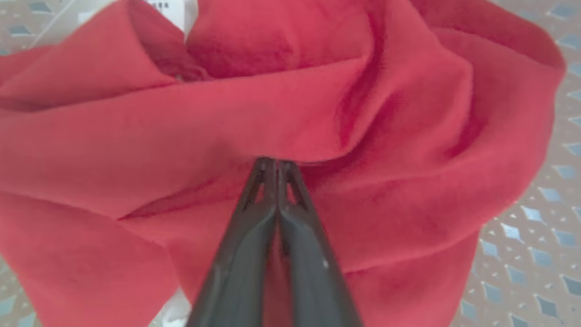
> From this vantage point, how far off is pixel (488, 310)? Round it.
Roughly 5 in from the viewpoint.
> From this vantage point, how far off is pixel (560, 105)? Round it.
Roughly 5 in from the viewpoint.
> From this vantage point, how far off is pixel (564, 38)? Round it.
Roughly 4 in from the viewpoint.
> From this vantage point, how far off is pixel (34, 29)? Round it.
Roughly 5 in from the viewpoint.
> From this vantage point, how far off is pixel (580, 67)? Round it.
Roughly 5 in from the viewpoint.
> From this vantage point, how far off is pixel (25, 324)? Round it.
Roughly 5 in from the viewpoint.
